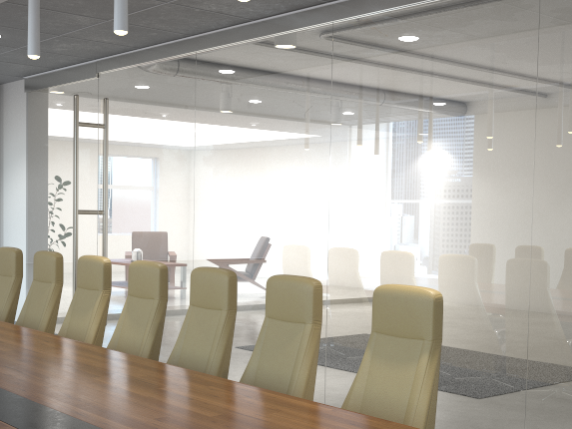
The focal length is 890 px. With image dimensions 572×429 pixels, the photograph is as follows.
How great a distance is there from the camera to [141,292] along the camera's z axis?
6.26 metres

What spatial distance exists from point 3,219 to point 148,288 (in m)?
7.15

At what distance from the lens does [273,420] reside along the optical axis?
3646mm

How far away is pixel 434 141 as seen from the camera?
653cm

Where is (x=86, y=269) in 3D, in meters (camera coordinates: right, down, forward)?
(-1.54, 0.43, 6.88)

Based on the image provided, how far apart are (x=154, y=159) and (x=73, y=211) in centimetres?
158

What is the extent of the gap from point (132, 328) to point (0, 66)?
6048mm

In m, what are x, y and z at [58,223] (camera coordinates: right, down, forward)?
(-2.87, 0.12, 11.25)

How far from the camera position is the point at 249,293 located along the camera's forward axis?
324 inches

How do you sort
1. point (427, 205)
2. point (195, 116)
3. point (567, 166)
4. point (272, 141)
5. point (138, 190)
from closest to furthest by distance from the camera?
1. point (567, 166)
2. point (427, 205)
3. point (272, 141)
4. point (195, 116)
5. point (138, 190)

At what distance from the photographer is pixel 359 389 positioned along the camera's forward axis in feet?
14.9

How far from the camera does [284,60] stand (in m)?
7.88

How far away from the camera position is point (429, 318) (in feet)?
14.2

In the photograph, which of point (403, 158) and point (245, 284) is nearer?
point (403, 158)

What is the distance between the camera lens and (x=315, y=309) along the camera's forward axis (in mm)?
4899

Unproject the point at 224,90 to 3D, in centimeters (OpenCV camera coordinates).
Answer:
(-59, -118, 856)

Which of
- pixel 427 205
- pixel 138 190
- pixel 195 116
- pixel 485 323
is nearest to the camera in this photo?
pixel 485 323

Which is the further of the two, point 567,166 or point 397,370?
point 567,166

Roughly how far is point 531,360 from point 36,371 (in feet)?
10.4

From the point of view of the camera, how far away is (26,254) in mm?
11984

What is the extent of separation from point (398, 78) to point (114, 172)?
14.5 feet

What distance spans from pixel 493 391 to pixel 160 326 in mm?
2356

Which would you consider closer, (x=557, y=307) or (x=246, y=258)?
(x=557, y=307)
